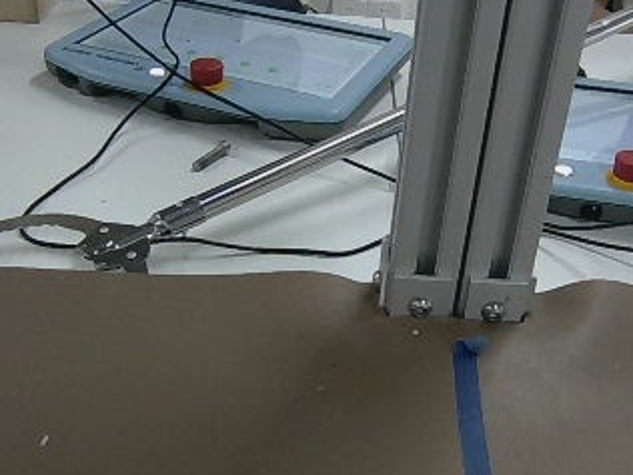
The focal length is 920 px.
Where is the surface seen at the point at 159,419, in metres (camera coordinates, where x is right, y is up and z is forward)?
(-0.060, -0.070, 0.355)

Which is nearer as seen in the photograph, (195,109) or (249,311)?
(249,311)

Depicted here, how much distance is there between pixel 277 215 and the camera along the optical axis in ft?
2.26

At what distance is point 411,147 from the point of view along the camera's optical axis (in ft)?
1.20

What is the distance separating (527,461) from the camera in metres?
0.35

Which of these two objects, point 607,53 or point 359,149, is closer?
point 359,149

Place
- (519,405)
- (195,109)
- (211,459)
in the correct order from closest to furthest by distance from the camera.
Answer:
(211,459) < (519,405) < (195,109)

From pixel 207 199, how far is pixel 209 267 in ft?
0.16

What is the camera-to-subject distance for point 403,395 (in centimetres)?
37.3

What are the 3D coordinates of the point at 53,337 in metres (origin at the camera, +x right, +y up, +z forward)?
(-0.111, -0.042, 0.393)

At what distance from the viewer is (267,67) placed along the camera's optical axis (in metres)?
0.85

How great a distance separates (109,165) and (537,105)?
17.93 inches

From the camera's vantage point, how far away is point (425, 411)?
1.199 feet

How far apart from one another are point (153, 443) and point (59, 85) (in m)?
0.59

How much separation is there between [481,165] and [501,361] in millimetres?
85

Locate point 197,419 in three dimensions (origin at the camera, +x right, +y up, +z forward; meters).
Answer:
(-0.046, -0.070, 0.356)

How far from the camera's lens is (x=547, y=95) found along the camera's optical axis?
1.162 feet

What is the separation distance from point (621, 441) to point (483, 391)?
0.188 feet

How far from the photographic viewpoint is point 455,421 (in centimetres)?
36.2

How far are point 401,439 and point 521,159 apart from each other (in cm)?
12.2

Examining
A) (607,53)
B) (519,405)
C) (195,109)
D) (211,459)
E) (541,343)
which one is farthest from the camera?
(607,53)

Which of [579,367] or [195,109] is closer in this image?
[579,367]

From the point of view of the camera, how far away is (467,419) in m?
0.36
